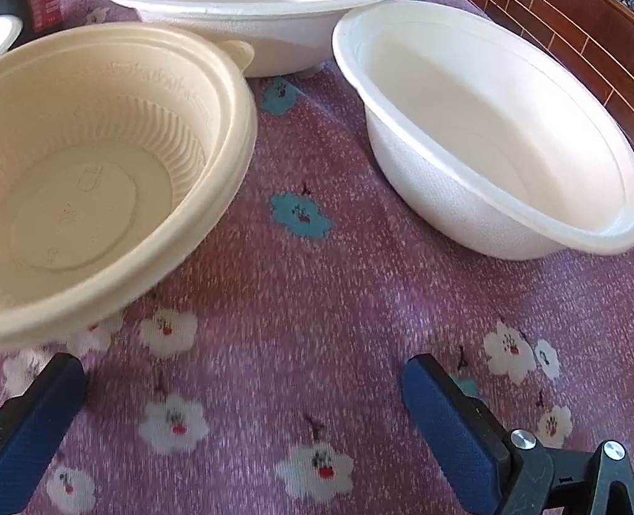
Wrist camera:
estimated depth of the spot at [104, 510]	8.5 centimetres
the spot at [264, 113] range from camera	17.9 centimetres
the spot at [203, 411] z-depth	11.0 centimetres
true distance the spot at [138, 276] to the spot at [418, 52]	17.3 centimetres
